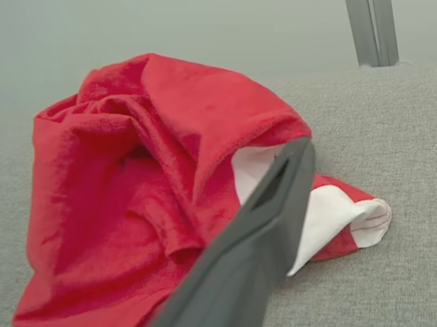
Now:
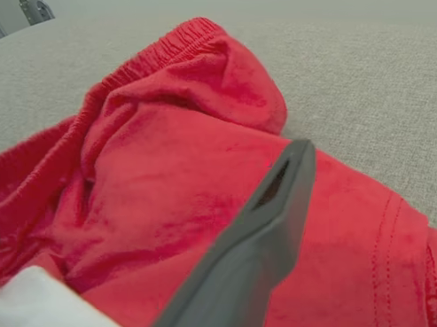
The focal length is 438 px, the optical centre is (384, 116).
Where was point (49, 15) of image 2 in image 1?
out of view
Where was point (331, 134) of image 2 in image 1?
hidden
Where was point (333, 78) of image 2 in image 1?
hidden
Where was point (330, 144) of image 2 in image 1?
hidden
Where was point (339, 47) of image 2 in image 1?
hidden
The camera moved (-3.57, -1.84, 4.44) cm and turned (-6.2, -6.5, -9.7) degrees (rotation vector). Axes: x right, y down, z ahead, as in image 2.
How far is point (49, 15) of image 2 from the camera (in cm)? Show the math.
Same point in image 1: out of view, so can't triangulate
Depth ~ 103.8 cm
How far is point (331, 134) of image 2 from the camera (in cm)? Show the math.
Same point in image 1: hidden, so can't triangulate
Depth ~ 28.7 cm
